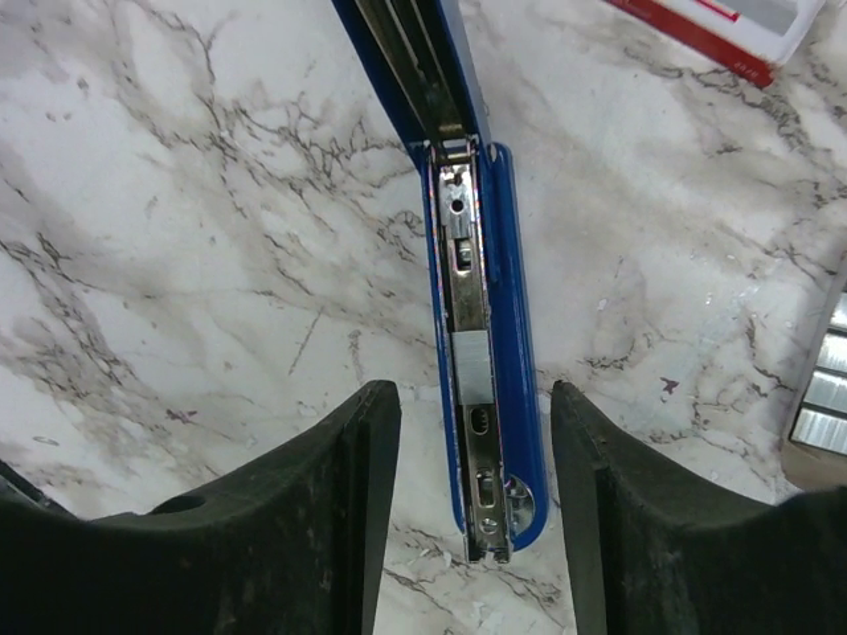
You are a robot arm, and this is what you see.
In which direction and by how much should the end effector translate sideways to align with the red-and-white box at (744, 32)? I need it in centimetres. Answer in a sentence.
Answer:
Relative to the jaws, the side-to-side position of the red-and-white box is 8.2 centimetres right.
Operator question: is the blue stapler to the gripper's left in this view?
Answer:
yes
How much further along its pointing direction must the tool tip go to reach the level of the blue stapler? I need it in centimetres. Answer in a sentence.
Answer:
Moving straight along its axis, the tool tip reaches the level of the blue stapler after 5.3 centimetres.
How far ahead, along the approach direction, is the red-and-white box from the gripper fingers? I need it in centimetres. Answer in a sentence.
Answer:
The approach depth from the fingertips to the red-and-white box is about 9.6 centimetres.
